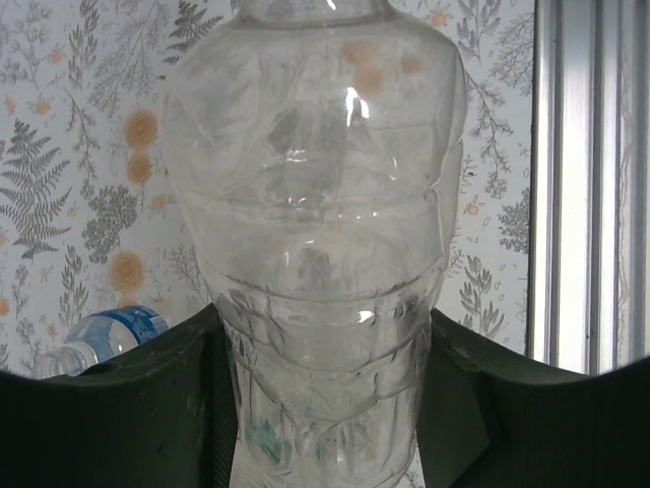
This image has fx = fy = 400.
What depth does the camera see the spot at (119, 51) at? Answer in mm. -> 418 mm
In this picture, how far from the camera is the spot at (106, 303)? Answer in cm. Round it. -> 41 cm
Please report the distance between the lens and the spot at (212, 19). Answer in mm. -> 396 mm
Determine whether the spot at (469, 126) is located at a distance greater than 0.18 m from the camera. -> yes
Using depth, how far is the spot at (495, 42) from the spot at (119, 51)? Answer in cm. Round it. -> 37 cm
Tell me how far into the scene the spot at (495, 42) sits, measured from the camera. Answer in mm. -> 337 mm
